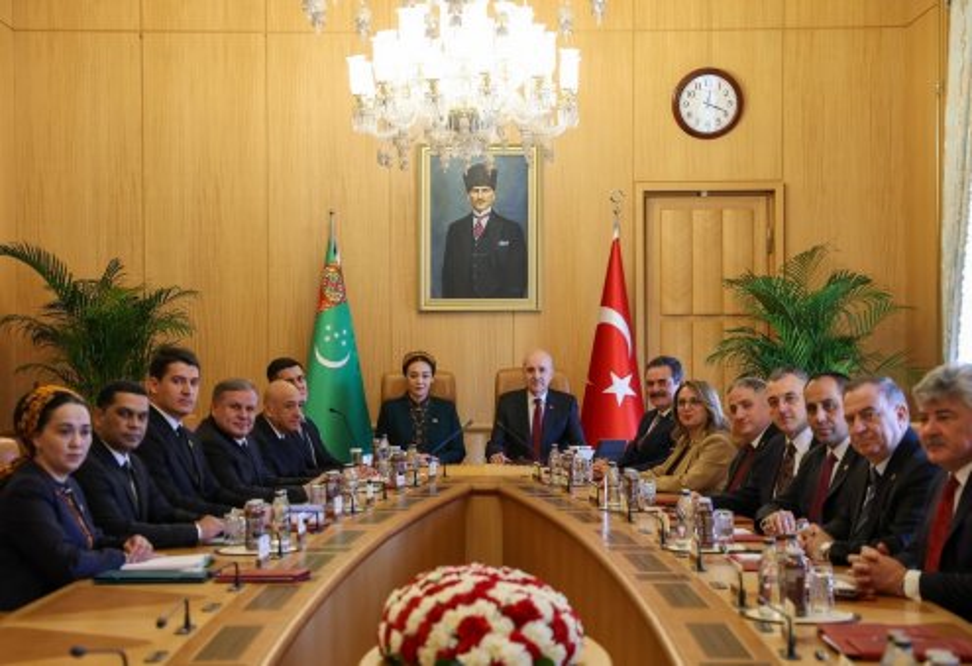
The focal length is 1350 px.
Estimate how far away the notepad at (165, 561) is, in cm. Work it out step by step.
Opposite edges: (122, 565), (211, 561)
Actual size ≈ 25.9 cm
Size in pixels = √((211 − 122)² + (565 − 561)²) = 89 px
Depth = focal length × actual size / size in pixels = 1350 × 25.9 / 89 = 392.9 cm
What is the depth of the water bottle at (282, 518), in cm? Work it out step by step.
Opposite edges: (279, 489), (282, 555)
Actual size ≈ 21.6 cm
Size in pixels = √((282 − 279)² + (555 − 489)²) = 66 px
Depth = focal length × actual size / size in pixels = 1350 × 21.6 / 66 = 441.8 cm
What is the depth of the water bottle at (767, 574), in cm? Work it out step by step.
Opposite edges: (768, 540), (768, 609)
Actual size ≈ 17.4 cm
Size in pixels = 609 − 540 = 69 px
Depth = focal length × actual size / size in pixels = 1350 × 17.4 / 69 = 340.4 cm
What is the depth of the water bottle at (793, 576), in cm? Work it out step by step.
Opposite edges: (795, 540), (795, 615)
Actual size ≈ 18.0 cm
Size in pixels = 615 − 540 = 75 px
Depth = focal length × actual size / size in pixels = 1350 × 18.0 / 75 = 324.0 cm
